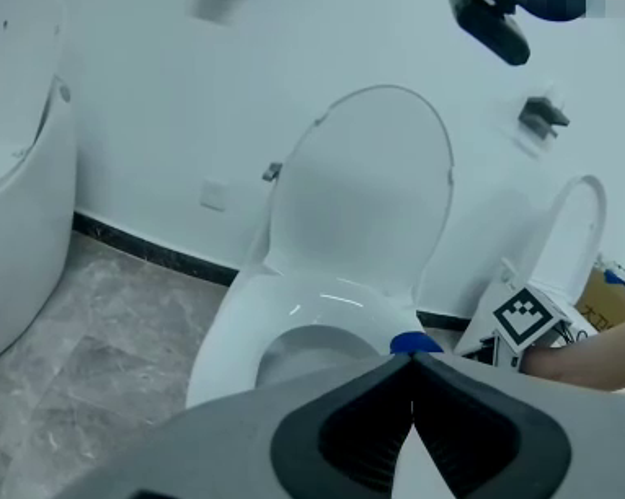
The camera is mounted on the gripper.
Comparing the spot at 418,36 and the spot at 348,137, the smaller distance from the camera belongs to the spot at 348,137.
The distance from the spot at 418,36 to the spot at 348,137 is 48.5 cm.
The range from the camera to the spot at 170,217 is 88.8 cm.
Along the camera's viewing axis, the spot at 462,145 is 67.4 cm out.
The spot at 226,97 is at a depth of 68.6 cm.
The spot at 185,186 is at a depth of 82.9 cm.
